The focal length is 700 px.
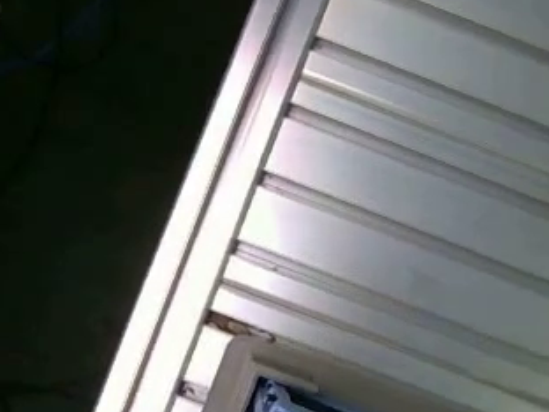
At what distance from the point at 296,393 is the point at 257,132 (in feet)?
0.464

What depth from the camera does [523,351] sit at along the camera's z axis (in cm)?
36.8

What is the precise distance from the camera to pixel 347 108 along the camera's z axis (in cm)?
38.4

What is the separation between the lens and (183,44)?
1236 millimetres

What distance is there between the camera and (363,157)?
38.0 cm

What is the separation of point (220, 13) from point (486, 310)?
38.57 inches

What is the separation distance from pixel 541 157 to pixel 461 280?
0.265 ft

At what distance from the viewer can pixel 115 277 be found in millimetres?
1178

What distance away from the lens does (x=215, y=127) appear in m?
0.378

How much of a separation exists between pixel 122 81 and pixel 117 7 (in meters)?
0.130

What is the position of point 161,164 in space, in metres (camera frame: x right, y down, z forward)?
(-0.194, -0.069, 1.206)

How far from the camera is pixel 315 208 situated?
375 millimetres

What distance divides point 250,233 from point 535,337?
0.163 meters

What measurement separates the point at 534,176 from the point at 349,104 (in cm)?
10.8

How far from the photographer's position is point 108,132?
3.974 ft

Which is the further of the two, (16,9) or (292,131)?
(16,9)

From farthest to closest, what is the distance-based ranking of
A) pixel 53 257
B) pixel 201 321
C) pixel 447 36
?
1. pixel 53 257
2. pixel 447 36
3. pixel 201 321

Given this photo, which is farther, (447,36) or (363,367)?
(447,36)

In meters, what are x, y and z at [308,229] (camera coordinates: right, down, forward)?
(0.018, 0.013, 0.373)

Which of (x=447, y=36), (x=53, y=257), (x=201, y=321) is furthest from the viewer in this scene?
(x=53, y=257)

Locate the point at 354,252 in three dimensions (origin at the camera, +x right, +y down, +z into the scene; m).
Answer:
(0.043, 0.025, 0.372)

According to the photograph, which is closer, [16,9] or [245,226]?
[245,226]

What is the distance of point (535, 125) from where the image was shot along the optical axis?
38.5 cm
